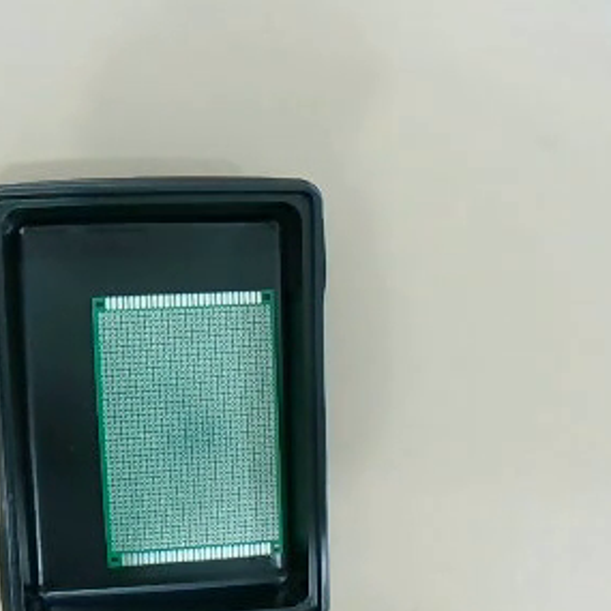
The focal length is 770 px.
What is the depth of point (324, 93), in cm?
33.6
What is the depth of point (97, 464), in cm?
33.5
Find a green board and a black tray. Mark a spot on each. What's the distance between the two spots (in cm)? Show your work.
Green board: pixel (185, 359), depth ~ 33.6 cm
Black tray: pixel (61, 245), depth ~ 32.4 cm
Difference in the image plane ~ 7.2 cm
Depth difference = 33.6 - 32.4 = 1.2 cm
Distance = sqrt(difference in the image plane**2 + depth difference**2) = sqrt(7.2**2 + 1.2**2) = 7.3 cm
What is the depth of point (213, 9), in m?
0.326
